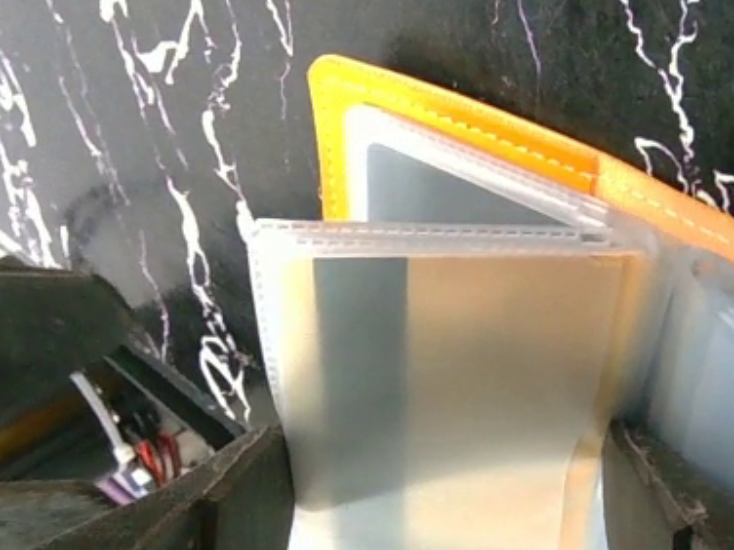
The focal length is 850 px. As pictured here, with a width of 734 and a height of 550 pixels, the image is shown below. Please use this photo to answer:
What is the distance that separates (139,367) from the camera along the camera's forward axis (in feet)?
1.179

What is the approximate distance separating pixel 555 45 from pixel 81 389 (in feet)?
0.970

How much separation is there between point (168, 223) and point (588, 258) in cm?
17.5

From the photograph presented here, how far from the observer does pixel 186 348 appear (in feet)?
1.001

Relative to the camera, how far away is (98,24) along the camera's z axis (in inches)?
9.44

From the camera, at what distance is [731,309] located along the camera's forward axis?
0.338ft

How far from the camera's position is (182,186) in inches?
9.67

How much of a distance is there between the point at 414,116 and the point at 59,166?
20.8 centimetres

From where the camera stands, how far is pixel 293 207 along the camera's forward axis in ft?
0.667

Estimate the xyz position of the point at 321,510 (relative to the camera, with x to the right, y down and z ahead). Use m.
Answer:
(-0.008, 0.040, 0.145)

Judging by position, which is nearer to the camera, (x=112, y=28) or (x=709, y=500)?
(x=709, y=500)

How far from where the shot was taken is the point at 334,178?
6.76 inches

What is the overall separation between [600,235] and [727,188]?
0.018m

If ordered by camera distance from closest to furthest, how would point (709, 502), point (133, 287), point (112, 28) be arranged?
point (709, 502), point (112, 28), point (133, 287)

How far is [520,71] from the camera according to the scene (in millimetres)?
131

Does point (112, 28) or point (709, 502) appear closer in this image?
point (709, 502)

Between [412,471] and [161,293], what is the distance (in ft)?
0.585

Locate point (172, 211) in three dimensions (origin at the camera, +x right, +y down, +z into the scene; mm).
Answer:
(-55, -18, 259)

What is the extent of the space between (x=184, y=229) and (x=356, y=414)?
140mm

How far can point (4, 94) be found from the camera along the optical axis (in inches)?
12.91

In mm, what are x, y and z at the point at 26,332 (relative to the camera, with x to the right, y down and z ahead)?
(-67, 12, 180)

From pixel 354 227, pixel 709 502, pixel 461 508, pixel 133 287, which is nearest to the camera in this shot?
pixel 709 502

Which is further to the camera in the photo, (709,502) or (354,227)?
(354,227)
